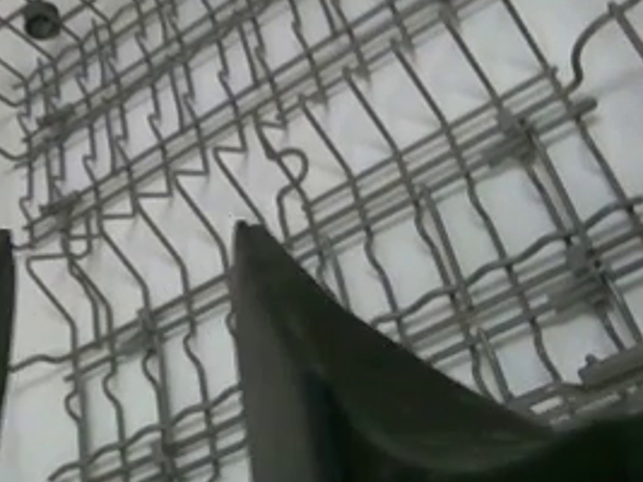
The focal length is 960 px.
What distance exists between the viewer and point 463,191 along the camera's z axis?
487 millimetres

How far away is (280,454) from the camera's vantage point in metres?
0.093

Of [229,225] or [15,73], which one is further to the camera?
[15,73]

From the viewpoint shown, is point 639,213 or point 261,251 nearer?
point 261,251

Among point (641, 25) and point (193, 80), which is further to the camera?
point (193, 80)

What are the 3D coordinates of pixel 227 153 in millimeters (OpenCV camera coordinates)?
(-57, -54, 580)

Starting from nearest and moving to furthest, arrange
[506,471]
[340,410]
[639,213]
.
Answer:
1. [506,471]
2. [340,410]
3. [639,213]

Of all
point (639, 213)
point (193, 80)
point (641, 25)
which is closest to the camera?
point (639, 213)

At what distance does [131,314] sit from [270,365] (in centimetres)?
47.9

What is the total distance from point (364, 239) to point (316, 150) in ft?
0.237

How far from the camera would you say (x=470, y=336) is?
0.451 meters

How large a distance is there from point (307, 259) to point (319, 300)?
1.320 feet

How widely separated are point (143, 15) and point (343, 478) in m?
0.652

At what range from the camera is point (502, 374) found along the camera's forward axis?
435 millimetres

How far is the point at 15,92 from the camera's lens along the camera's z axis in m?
0.732

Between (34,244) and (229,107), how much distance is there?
0.552 ft

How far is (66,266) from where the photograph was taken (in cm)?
61.3

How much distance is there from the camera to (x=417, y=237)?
0.488 m

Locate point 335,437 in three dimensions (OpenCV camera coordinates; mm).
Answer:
(1, 15, 76)

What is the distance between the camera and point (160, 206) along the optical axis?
23.29 inches

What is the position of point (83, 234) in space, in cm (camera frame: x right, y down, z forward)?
(-15.6, -0.3, 61.6)

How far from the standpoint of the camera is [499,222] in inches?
18.49

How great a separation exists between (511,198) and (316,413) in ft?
1.315
